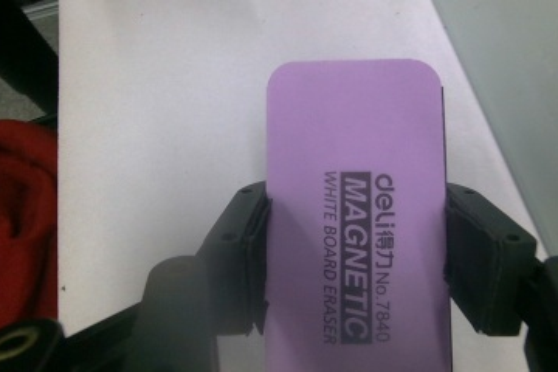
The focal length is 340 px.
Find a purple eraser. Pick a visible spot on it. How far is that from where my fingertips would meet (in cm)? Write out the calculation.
Where the fingertips would meet: at (349, 211), depth ≈ 11.2 cm
Purple eraser: at (358, 298), depth ≈ 7.8 cm
Forward = object depth - fingertip depth = 7.8 - 11.2 = -3.4 cm
Right of the fingertips ≈ -0.1 cm
Down from the fingertips ≈ 1.8 cm
Straight-line distance = √(forward² + right² + down²) = √((-3.4)² + (-0.1)² + 1.8²) = 3.8 cm
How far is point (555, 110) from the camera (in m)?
0.12
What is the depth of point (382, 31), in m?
0.17
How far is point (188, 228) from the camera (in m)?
0.14
